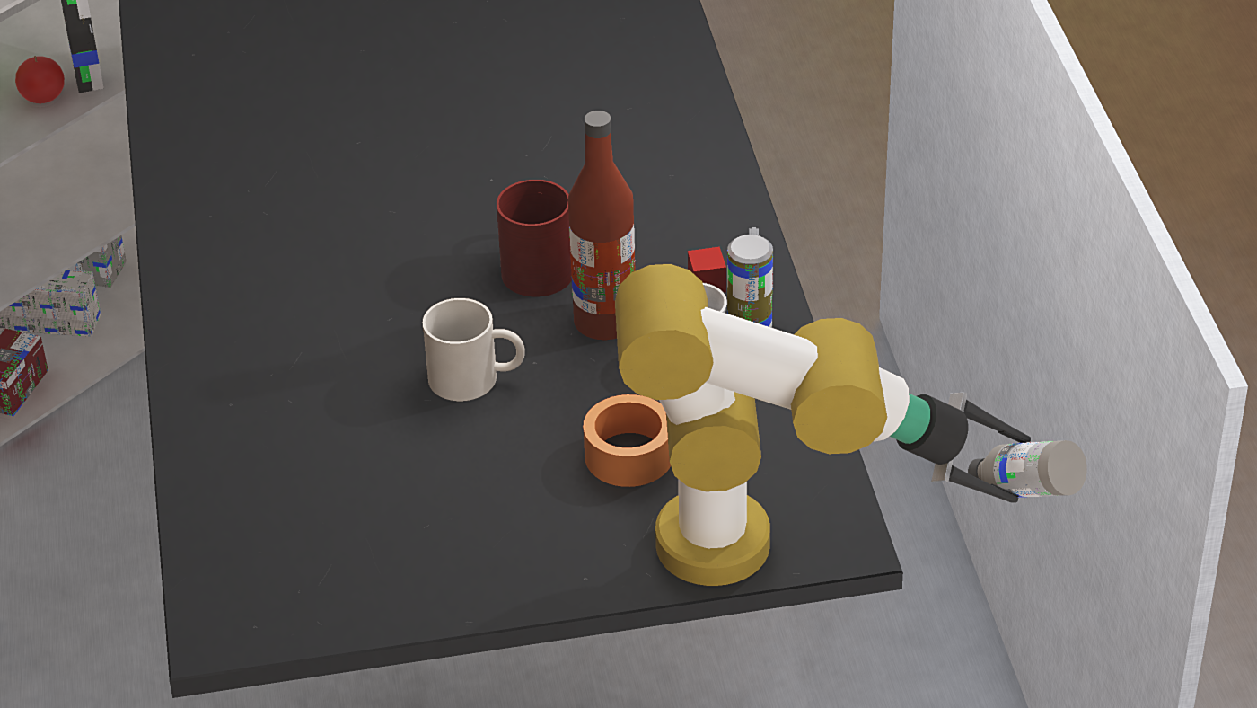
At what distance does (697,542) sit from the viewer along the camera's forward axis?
300.3cm

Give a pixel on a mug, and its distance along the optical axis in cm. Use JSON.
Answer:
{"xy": [534, 237], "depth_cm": 331.7}

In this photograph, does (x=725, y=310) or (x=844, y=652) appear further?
(x=844, y=652)

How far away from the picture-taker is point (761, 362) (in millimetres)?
2809

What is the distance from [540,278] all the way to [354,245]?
0.856 ft

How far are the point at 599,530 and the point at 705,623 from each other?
104.4 centimetres

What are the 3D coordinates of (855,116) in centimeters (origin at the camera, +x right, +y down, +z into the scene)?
(41.0, -43.0, 501.4)

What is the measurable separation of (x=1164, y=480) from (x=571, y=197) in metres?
0.756

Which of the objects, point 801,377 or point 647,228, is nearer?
point 801,377

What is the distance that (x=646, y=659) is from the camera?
404.0 cm

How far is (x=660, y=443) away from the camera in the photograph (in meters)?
3.109

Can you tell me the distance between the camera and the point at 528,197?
11.107 feet

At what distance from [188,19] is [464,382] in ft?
2.946

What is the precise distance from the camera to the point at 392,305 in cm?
337.3

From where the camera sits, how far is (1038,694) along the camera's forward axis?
12.749 ft

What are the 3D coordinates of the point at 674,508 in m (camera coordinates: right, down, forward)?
(0.051, 0.170, 3.049)

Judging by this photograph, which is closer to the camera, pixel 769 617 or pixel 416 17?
pixel 416 17

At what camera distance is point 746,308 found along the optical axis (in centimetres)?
325.9
